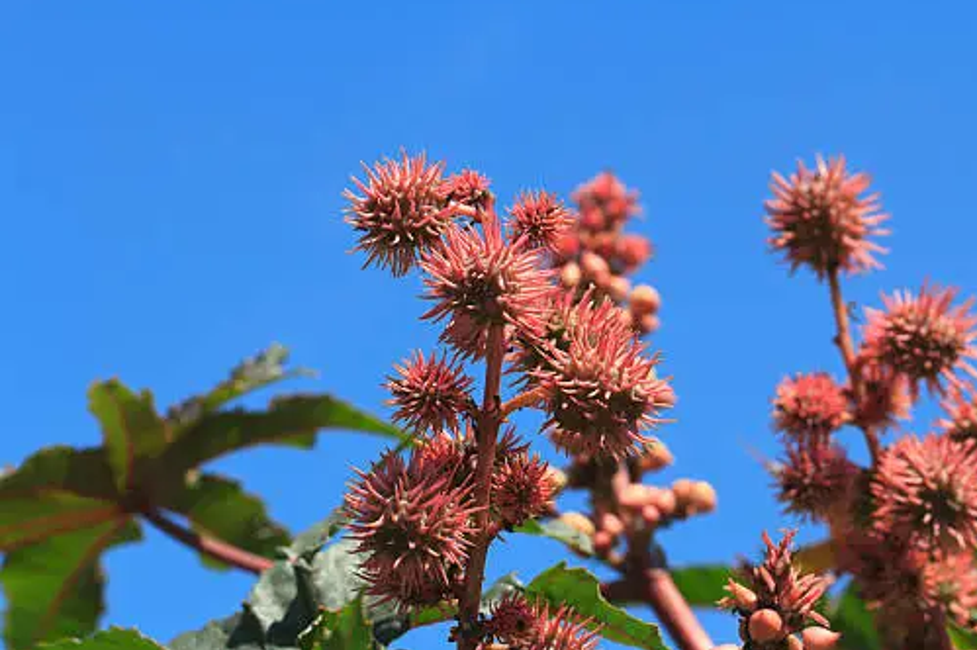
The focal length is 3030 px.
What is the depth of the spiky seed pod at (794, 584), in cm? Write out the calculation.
Endpoints: (792, 530), (793, 627)
Real span ≈ 2.2 cm
Apparent span = √((793 - 792)² + (627 - 530)²) = 97 px
Distance = focal length × real span / apparent span = 3030 × 2.2 / 97 = 68.7 cm
